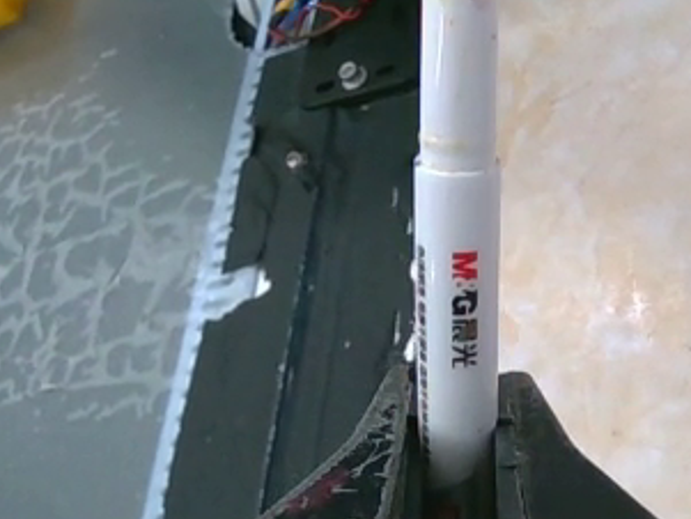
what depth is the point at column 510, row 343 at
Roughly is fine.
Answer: 34 centimetres
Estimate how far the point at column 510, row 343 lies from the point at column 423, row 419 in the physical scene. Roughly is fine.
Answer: 23 centimetres
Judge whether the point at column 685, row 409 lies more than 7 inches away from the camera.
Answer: Yes
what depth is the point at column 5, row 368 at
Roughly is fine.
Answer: 51 centimetres
